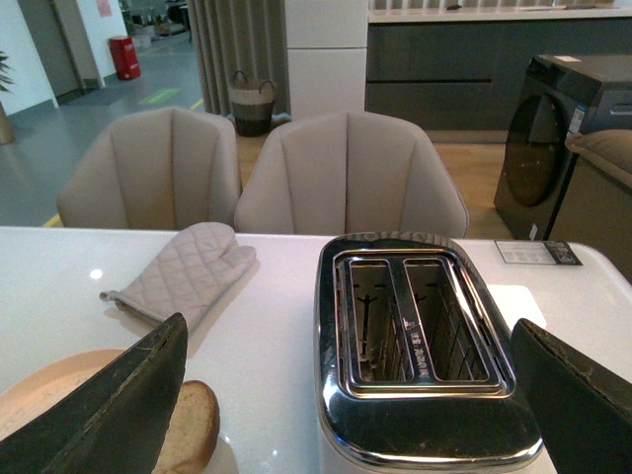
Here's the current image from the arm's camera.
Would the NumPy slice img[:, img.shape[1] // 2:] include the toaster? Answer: yes
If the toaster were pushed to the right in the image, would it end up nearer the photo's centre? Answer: no
